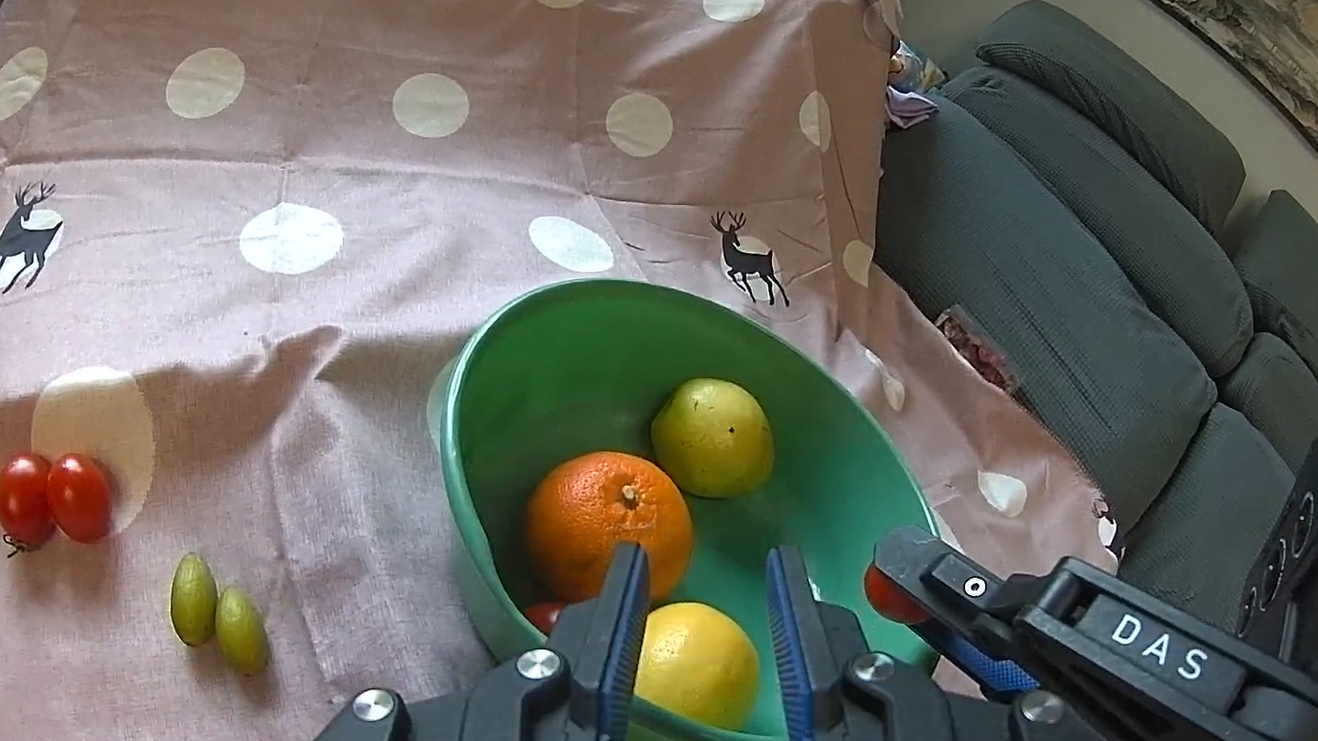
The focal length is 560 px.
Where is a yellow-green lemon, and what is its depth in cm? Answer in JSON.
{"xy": [711, 437], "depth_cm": 23.7}
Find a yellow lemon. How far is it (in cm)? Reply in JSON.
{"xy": [698, 668], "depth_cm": 15.4}
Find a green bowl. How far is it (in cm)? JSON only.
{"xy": [571, 374], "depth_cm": 23.5}
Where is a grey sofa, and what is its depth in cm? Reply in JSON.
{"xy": [1125, 301], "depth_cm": 57.8}
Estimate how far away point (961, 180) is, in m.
0.648
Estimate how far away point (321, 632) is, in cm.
12.6
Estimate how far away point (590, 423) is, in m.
0.251
